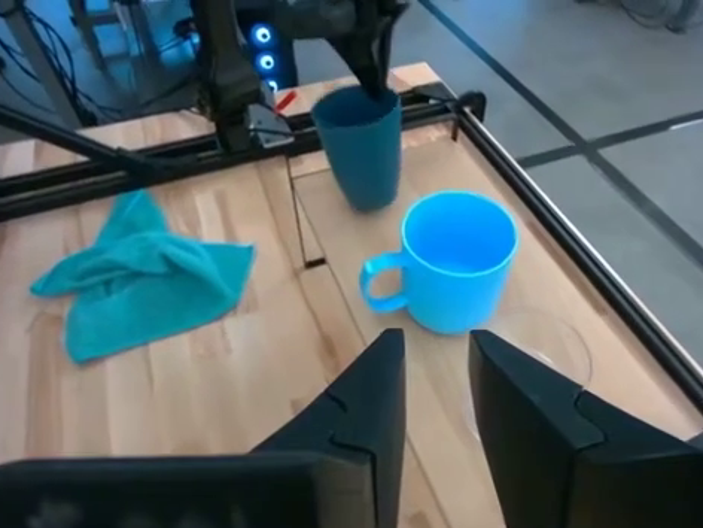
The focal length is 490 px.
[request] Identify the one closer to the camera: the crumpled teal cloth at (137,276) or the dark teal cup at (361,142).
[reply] dark teal cup
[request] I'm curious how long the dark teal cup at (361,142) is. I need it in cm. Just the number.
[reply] 11.5
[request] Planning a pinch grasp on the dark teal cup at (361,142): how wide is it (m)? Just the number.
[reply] 0.070
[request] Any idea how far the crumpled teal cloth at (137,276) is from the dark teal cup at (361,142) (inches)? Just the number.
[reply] 14.6
